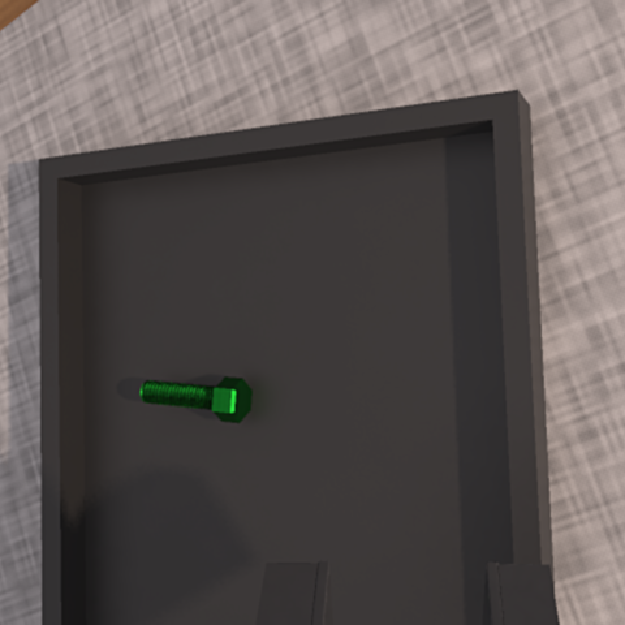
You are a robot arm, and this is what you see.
Q: how far sideways is the bolt from the tool tip
I need it in centimetres.
A: 4.9 to the left
Q: How much does the wrist need to advance for the fingertips to be even with the tray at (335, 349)? I need it in centimetres. Number only.
A: 8.3
Q: For the tray, what's the left/right correction for the gripper? I need it in centimetres.
A: 1.7 to the left
Q: can u tell if the point at (211, 380) is left or right of gripper
A: left
Q: How far must I push the gripper forward so the fingertips line up with the bolt? I need it in centimetres. Number only.
A: 7.9
Q: Along the approach direction, how far is the point at (211, 380) past the fingertips? I need it in centimetres. Number only.
A: 8.7
